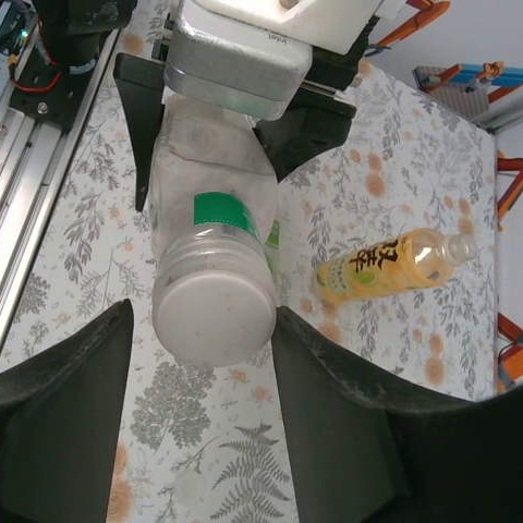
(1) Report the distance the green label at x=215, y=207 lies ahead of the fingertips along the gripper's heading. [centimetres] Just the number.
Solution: 3.7
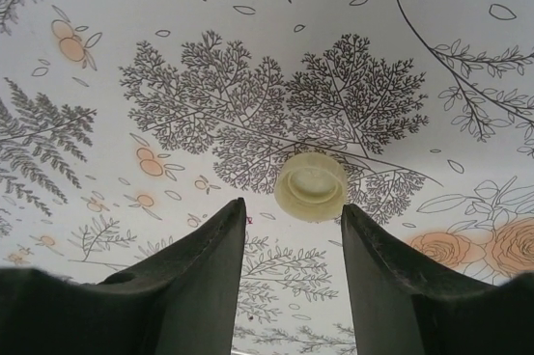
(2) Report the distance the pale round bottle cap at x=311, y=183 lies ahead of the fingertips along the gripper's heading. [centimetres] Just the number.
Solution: 1.8
